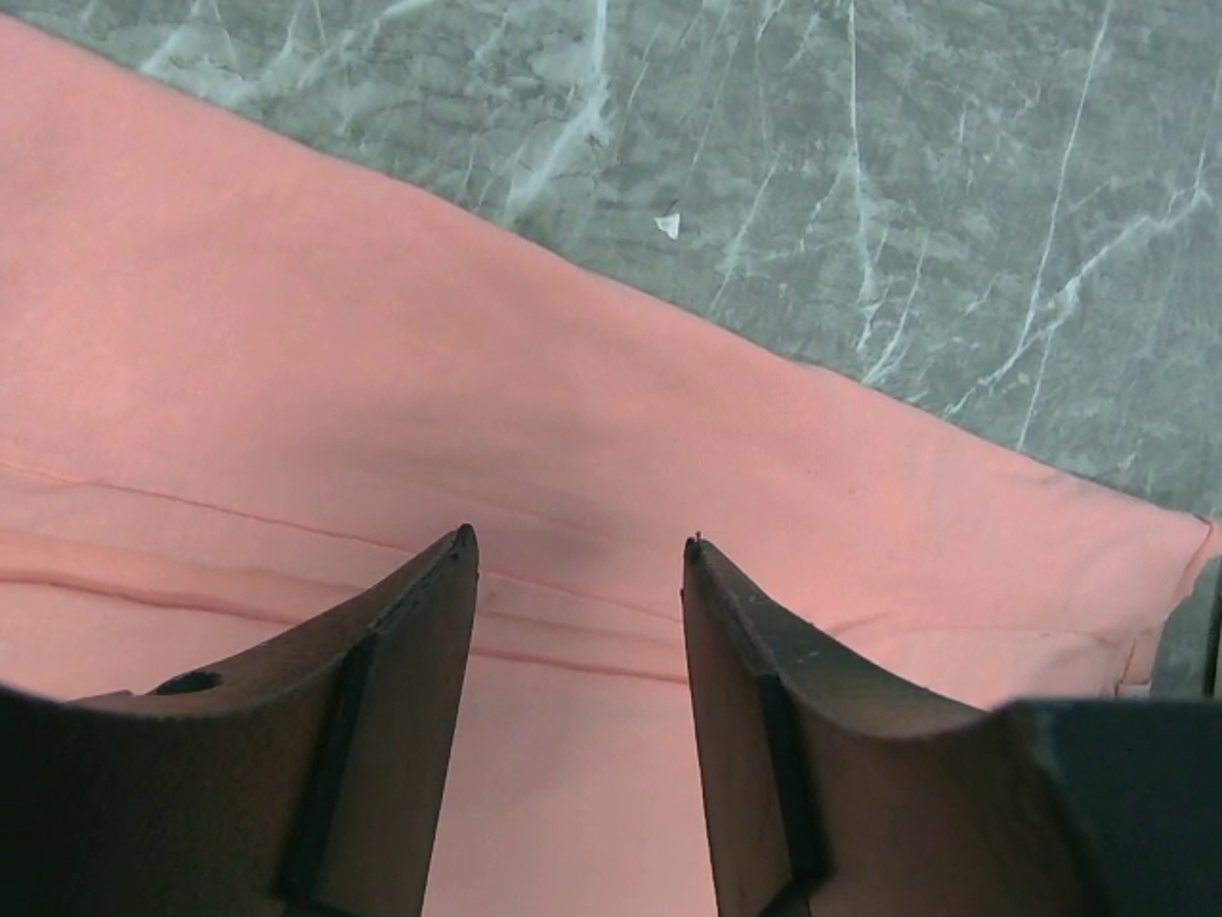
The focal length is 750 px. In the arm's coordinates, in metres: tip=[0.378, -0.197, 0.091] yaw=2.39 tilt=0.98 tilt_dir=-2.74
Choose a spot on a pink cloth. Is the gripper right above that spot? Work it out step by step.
Pink cloth: at (281, 367)
Spot straight below the gripper: (453, 520)
Error right in the picture ≈ -0.046 m
Error up in the picture ≈ 0.040 m
Picture right, in the arm's axes = (cos(yaw), sin(yaw)) = (cos(2.39), sin(2.39)) = (-0.731, 0.683)
Picture up, in the arm's axes = (-sin(yaw), cos(yaw)) = (-0.683, -0.731)
Move = error right · picture right + error up · picture up = -0.046 · (-0.731, 0.683) + 0.040 · (-0.683, -0.731) = (0.006, -0.061) m
Goal = tip + move = (0.378, -0.197) + (0.006, -0.061) = (0.384, -0.258) m
Distance to move = √(0.006² + (-0.061)²) = 0.061 m
Lined up (within 0.02 m)? 0.061 ≥ 0.02, so no
